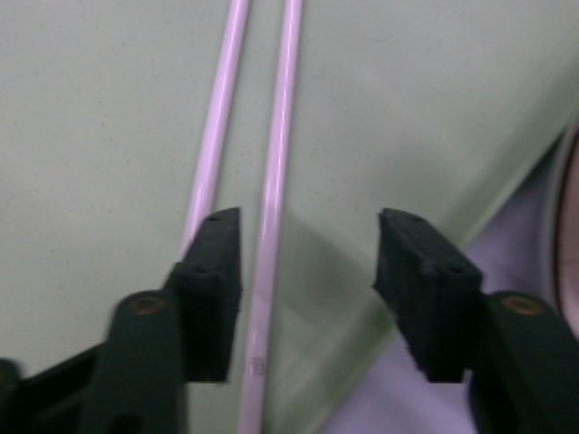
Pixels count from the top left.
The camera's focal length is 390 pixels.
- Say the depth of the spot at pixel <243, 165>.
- approximately 124 millimetres
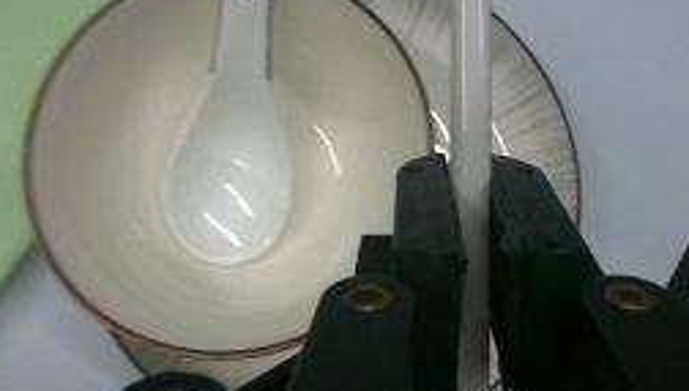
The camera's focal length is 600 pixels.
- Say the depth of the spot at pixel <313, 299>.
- approximately 207 millimetres
